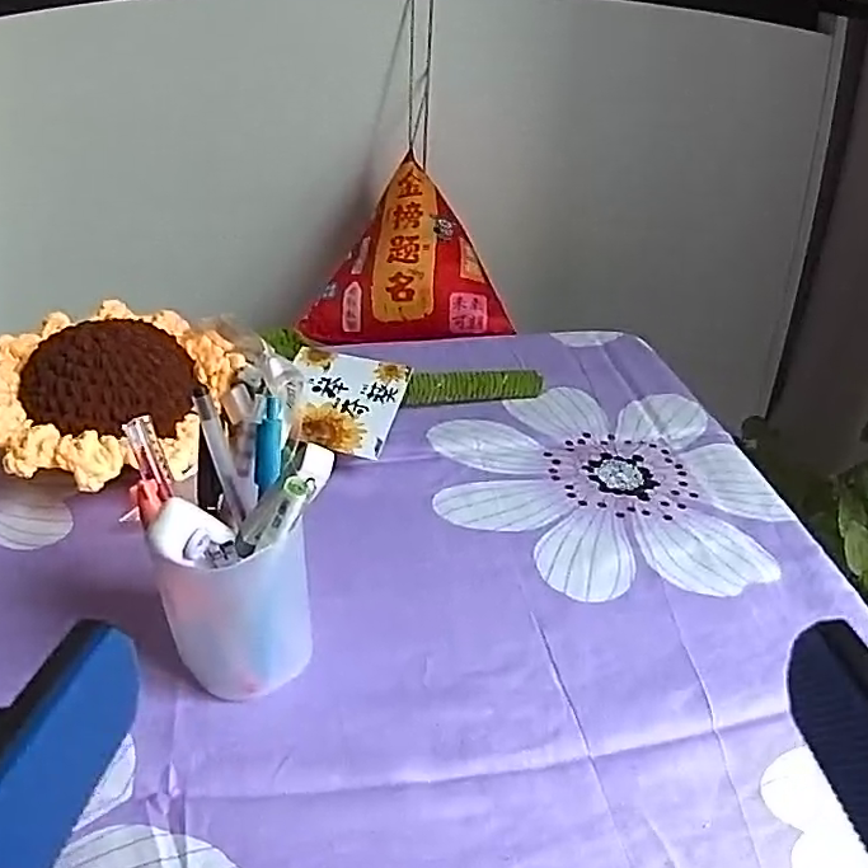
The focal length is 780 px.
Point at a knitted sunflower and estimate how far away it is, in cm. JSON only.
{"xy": [108, 383], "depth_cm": 47.4}
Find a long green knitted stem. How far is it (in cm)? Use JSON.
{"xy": [470, 389], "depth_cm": 60.6}
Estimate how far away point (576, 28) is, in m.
0.776
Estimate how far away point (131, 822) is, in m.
0.287
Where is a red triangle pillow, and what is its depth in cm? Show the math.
Position in the image: (413, 268)
Edge pixels: (359, 245), (499, 335)
Apparent size = sqrt((499 - 359)**2 + (335 - 245)**2) = 166 px
Actual size ~ 16.6 cm
Depth = focal length * actual size / apparent size = 780 * 16.6 / 166 = 78.0 cm
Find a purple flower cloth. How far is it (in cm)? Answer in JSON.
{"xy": [470, 719], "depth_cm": 36.1}
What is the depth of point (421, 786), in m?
0.326
